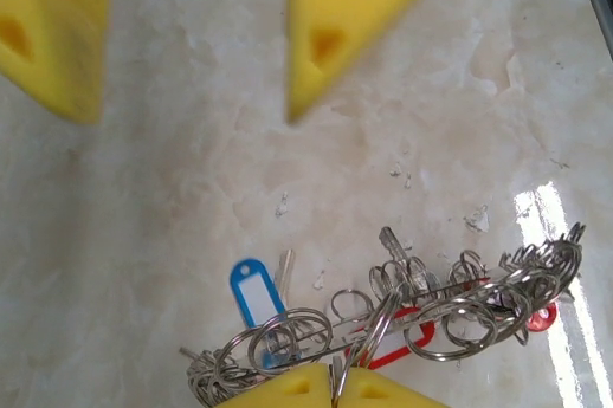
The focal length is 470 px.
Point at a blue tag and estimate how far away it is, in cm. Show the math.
Pixel: (255, 290)
Endpoints: (235, 300), (274, 281)
Size in the image = sqrt((274 - 235)^2 + (300 - 281)^2) = 43 px
True size ≈ 2.4 cm
Depth = focal length * true size / size in the image = 470 * 2.4 / 43 = 26.2 cm
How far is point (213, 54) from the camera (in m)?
0.33
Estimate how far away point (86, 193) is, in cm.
30.1
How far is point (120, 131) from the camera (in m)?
0.32
